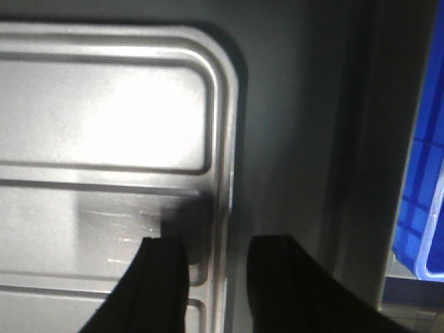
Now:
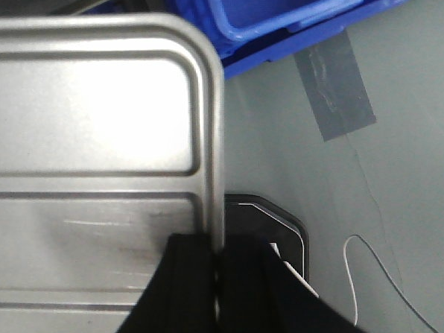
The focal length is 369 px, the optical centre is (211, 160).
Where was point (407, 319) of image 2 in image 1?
hidden
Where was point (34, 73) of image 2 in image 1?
[34, 92]
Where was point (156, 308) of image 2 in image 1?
on the gripper
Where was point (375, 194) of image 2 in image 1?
hidden
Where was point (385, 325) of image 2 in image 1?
hidden
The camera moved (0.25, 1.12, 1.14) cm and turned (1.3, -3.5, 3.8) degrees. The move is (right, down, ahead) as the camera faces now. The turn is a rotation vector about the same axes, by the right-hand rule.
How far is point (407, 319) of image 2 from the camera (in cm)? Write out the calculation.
Match in image 1: hidden, so can't triangulate
Depth by eye ≈ 111.4 cm
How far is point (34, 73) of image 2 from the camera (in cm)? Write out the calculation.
Match in image 1: (34, 92)
Lens distortion: small
Without the rotation = (34, 92) rotated by (-1.3, 3.5, -3.8) degrees = (58, 113)
Shift in y = 113 - 73 = 40 px
Pixels from centre = 113 - 160 = -47 px
Depth = (focal length · move down - pixels from centre · move ahead) / shift = (369 · 1.12 - (-47) · 1.14) / 40 = (413.28 - (-53.58)) / 40 = 466.86 / 40 = 11.7 cm
